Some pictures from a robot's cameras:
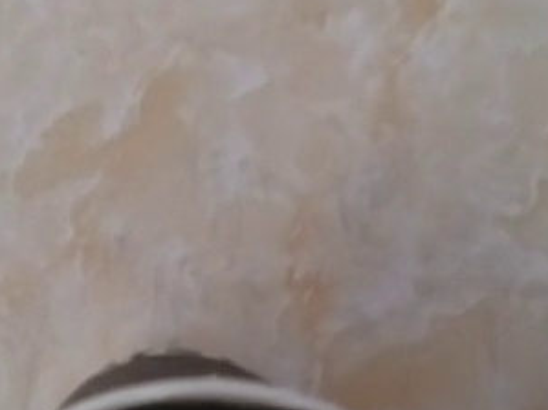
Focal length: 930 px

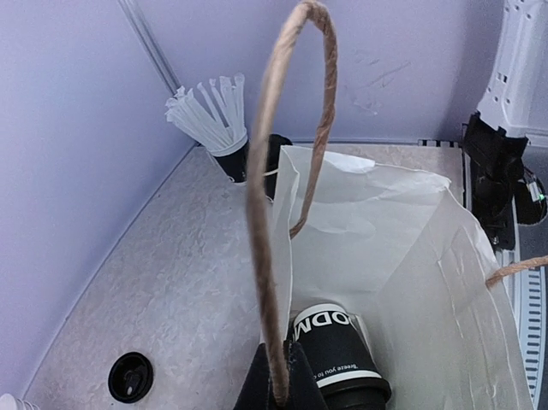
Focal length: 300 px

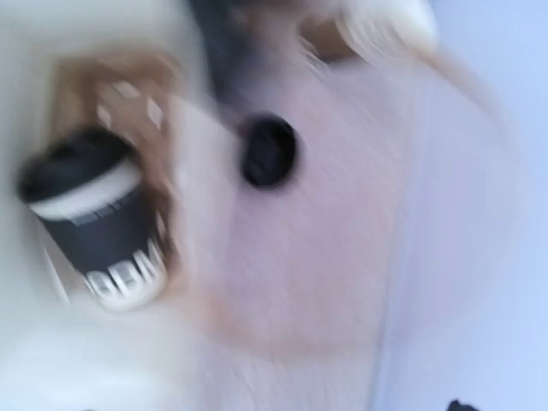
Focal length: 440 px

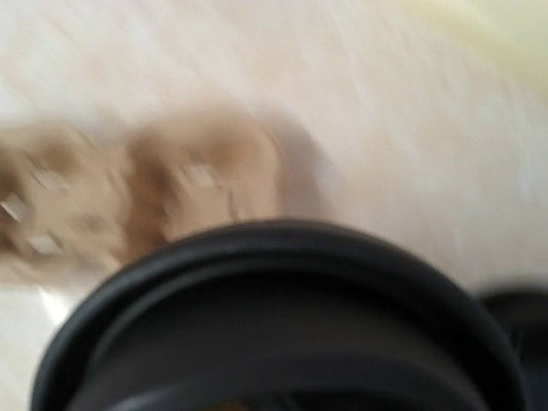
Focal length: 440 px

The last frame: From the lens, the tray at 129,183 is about 24.6 cm away.
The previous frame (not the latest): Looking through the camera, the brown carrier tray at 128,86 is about 42.7 cm away.
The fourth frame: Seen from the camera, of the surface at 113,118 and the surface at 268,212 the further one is the surface at 113,118.
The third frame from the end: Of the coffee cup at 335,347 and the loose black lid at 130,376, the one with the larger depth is the loose black lid.
